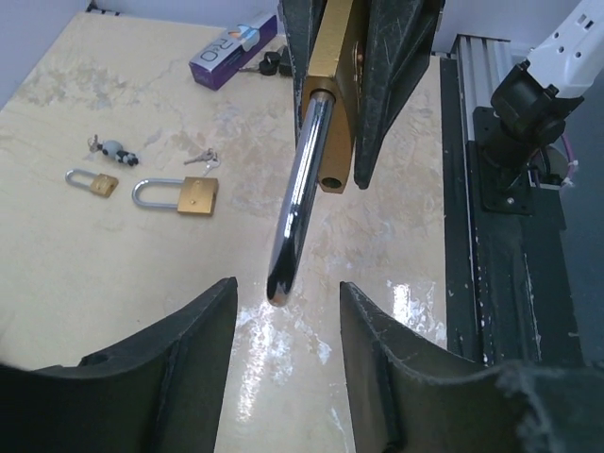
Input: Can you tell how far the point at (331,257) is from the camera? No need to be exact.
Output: 0.47 m
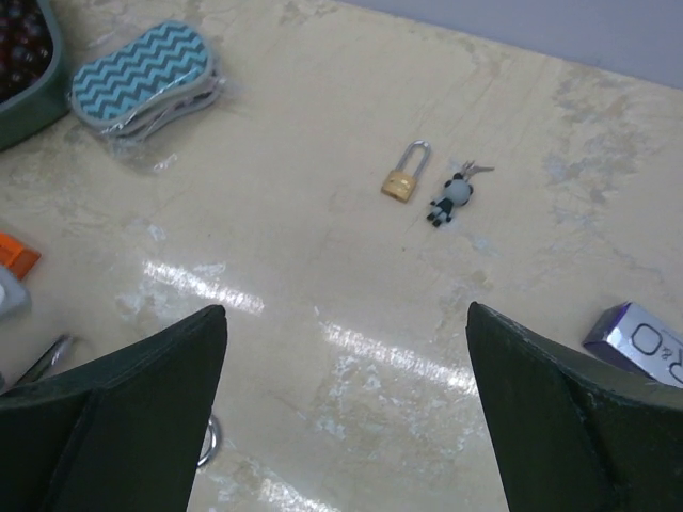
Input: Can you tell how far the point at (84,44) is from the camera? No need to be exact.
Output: 0.51 m
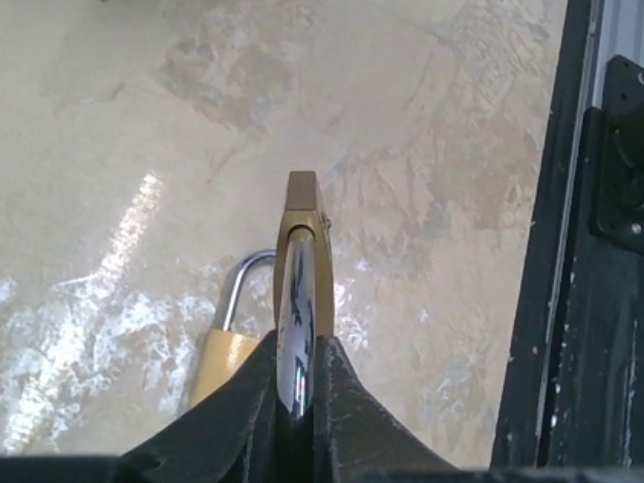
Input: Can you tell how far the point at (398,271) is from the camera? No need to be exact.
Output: 0.41 m
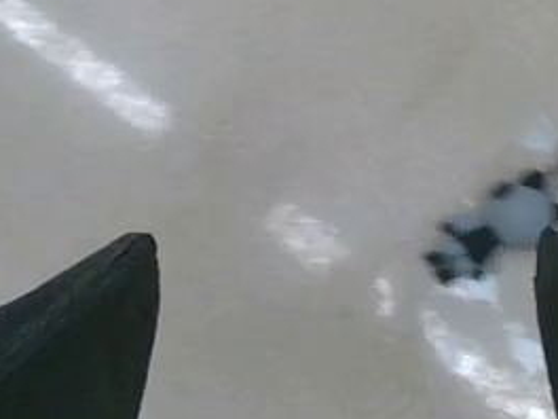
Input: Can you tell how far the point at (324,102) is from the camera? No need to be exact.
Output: 0.35 m
